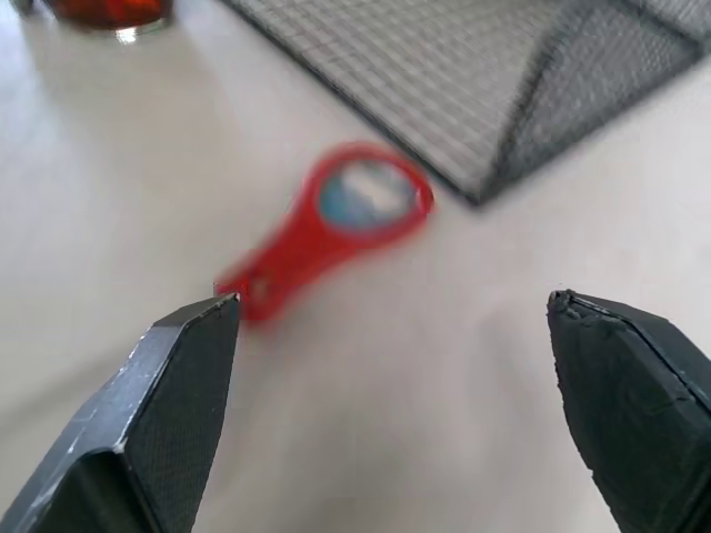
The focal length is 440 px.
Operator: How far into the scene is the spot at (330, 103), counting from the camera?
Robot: 18.1 cm
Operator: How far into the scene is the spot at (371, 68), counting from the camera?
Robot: 20.3 cm
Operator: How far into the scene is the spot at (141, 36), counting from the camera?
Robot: 18.9 cm
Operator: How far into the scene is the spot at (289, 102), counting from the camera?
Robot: 17.7 cm
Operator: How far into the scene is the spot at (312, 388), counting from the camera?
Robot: 10.7 cm
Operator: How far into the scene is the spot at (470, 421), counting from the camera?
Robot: 10.8 cm
